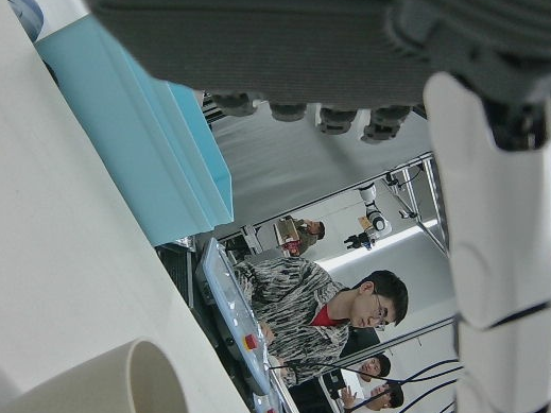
Estimate the camera's range to the spot at pixel (184, 132).
=> About 535 mm
Let me know whether the spot at pixel (110, 403) is farther from the camera than 150 mm. Yes or no?
=> Yes
Is the spot at pixel (428, 24) less than 170 mm from the camera? Yes or no?
=> Yes
In terms of distance to the camera, which is greater: the spot at pixel (85, 161) or the spot at pixel (238, 16)?
=> The spot at pixel (85, 161)
Estimate how far from the lens the spot at pixel (514, 257) is.
=> About 97 mm
